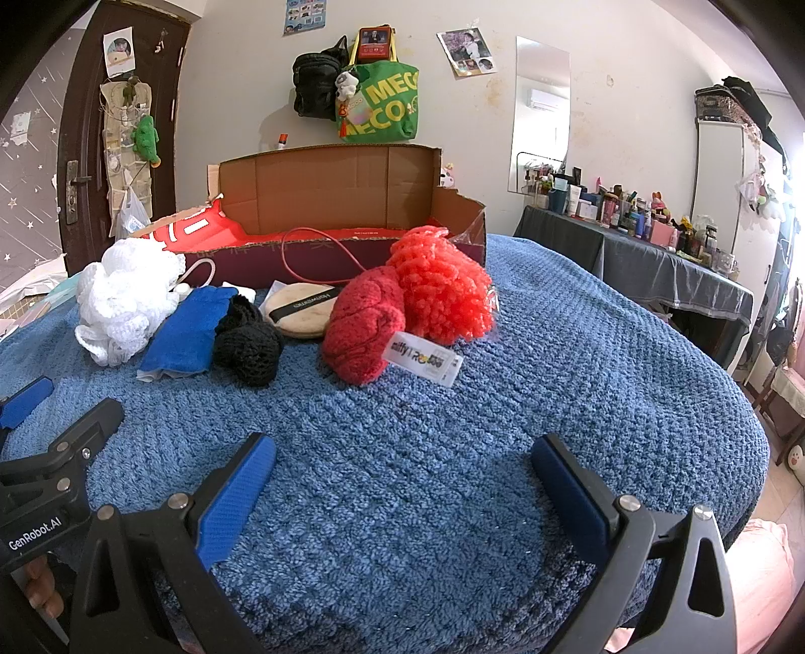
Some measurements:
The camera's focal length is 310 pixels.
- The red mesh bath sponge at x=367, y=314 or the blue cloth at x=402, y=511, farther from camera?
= red mesh bath sponge
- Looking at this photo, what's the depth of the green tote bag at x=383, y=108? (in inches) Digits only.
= 36.8
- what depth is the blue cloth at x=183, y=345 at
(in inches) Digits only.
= 5.5
